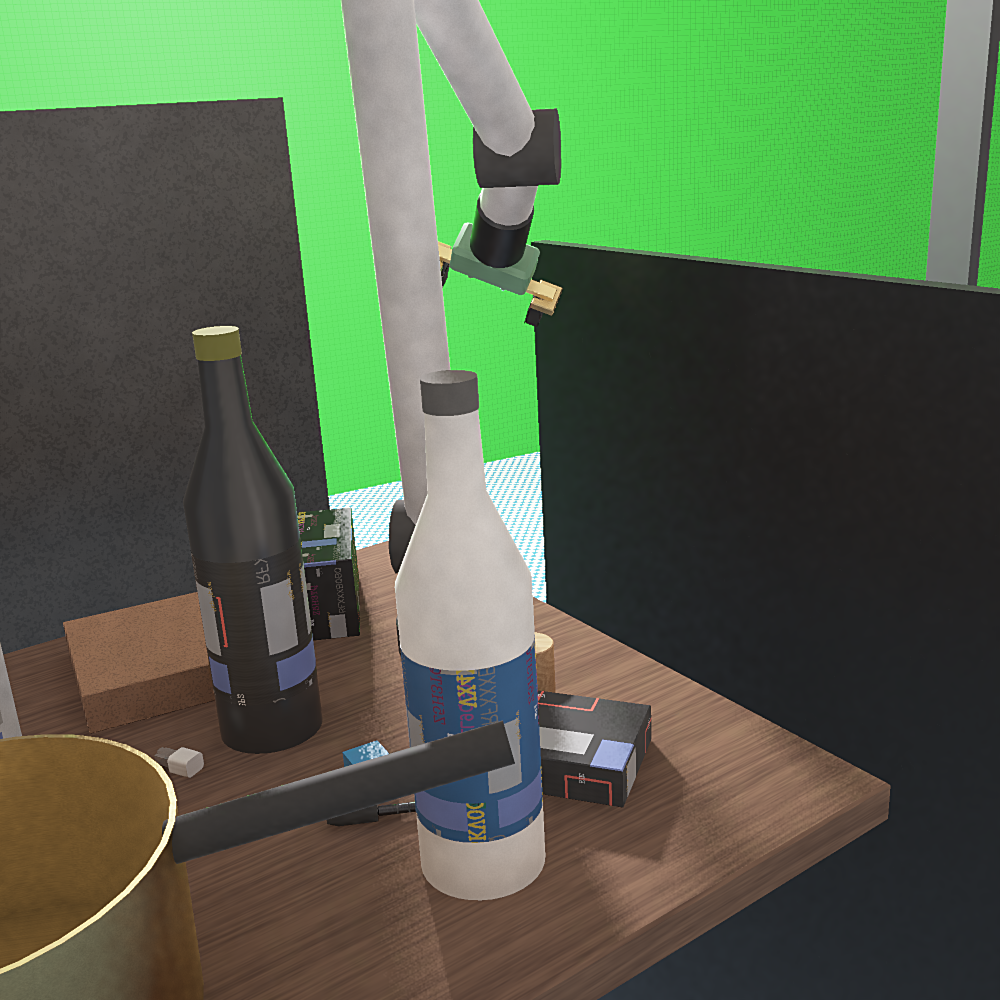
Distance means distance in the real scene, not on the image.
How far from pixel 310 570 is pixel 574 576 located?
0.43 m

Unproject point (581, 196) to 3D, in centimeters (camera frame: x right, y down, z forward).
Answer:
(29.6, -110.3, 400.9)

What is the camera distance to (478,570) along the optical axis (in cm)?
57.7

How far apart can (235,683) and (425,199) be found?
0.36m

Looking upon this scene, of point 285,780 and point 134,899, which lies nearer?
point 134,899

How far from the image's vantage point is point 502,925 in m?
0.62

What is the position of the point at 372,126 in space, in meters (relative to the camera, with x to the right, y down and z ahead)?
(-0.085, -0.248, 0.732)

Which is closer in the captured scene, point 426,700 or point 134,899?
point 134,899

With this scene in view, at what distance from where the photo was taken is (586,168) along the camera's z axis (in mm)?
3986

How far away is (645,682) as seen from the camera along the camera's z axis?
33.97 inches

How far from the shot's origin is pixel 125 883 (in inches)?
25.03

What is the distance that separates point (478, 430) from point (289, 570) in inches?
9.83

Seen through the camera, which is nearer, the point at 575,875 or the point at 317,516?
the point at 575,875

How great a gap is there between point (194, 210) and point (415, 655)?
77.5 cm

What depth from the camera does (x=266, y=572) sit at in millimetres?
754

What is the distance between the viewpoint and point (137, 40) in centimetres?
320.0

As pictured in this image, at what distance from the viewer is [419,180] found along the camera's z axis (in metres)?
0.75

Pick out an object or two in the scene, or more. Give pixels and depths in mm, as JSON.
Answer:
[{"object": "bottle", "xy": [248, 566], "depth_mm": 748}]
